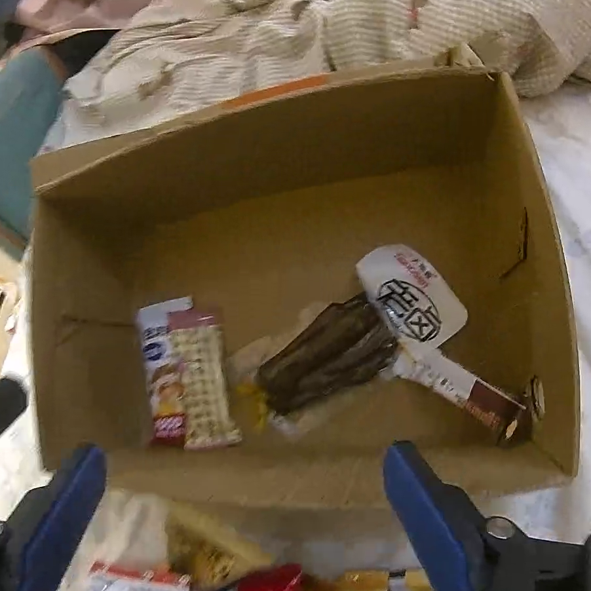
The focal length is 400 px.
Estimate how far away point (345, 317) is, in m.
0.238
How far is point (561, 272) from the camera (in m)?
0.119
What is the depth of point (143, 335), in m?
0.296
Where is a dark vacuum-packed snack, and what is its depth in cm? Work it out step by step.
Position in the image: (345, 344)
Edge pixels: (266, 396), (382, 321)
Apparent size = √((382 - 266)² + (396 - 321)²) = 138 px
Physical size ≈ 8.7 cm
Distance = focal length × physical size / apparent size = 400 × 8.7 / 138 = 25.2 cm
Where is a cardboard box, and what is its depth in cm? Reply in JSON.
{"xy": [247, 206], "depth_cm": 28.0}
